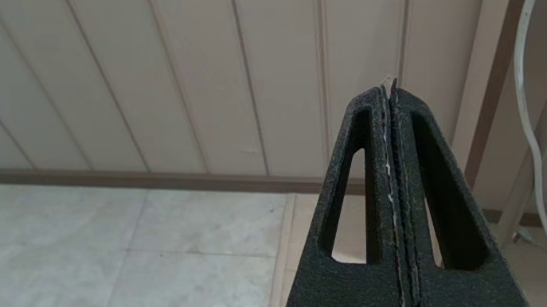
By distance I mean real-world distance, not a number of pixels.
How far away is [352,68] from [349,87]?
0.045m

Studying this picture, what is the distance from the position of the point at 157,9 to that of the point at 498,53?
1.555ft

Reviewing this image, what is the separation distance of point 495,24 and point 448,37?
19.1 centimetres

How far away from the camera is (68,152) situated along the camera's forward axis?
1.039 m

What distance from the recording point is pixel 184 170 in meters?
1.043

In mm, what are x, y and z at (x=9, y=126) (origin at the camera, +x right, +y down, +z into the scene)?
(-466, -50, 999)

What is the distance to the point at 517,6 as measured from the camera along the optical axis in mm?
459

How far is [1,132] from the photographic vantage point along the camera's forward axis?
101.4 centimetres

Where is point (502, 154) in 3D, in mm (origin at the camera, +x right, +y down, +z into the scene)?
(360, 2, 776)

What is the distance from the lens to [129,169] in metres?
1.061

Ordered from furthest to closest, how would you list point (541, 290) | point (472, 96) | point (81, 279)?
point (81, 279) > point (541, 290) > point (472, 96)

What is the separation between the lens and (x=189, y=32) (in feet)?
2.540

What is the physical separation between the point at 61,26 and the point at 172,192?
1.291 feet

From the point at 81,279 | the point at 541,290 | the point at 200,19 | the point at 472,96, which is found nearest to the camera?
the point at 472,96

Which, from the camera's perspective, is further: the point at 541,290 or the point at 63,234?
the point at 63,234

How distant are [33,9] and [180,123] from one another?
0.284 metres

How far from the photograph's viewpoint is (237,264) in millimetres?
962

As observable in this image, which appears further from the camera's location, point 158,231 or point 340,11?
point 158,231

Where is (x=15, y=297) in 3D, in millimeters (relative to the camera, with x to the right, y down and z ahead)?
(-440, 247, 984)

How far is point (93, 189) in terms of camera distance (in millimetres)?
1089

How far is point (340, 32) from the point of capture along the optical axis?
0.737m

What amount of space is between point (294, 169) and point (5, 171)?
57.7 cm

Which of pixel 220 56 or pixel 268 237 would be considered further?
pixel 268 237
